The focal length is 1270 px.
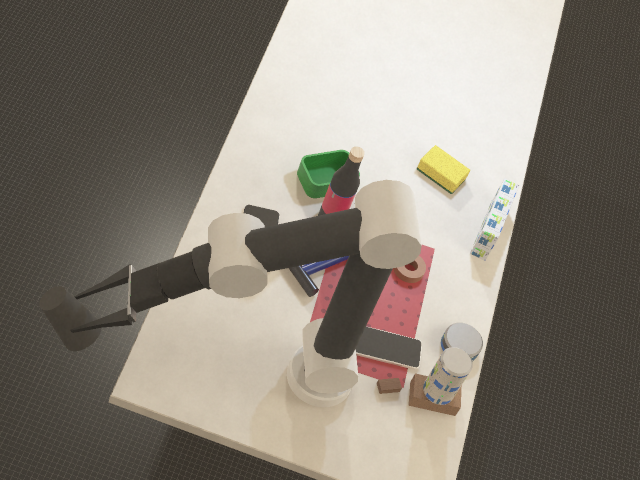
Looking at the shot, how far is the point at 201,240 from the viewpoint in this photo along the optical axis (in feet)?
8.862

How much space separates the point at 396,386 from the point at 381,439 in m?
0.121

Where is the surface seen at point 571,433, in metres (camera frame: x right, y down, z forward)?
(0.683, 0.526, 3.452)

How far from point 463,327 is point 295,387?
0.405m

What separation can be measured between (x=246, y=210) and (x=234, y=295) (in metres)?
0.545

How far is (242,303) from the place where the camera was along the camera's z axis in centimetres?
263.1

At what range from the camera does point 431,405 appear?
256.8 cm

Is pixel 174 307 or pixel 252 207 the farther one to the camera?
pixel 252 207

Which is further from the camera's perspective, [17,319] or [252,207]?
[17,319]

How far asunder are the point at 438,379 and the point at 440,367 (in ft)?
0.105

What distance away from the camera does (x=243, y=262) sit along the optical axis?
2178 mm

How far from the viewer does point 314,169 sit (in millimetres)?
2890

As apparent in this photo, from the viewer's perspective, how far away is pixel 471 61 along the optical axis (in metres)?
3.235

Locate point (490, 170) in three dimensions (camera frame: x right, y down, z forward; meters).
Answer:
(0.406, -0.165, 3.024)

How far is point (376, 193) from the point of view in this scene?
7.009 feet

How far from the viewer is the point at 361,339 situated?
2.637m

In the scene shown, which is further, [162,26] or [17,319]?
[162,26]
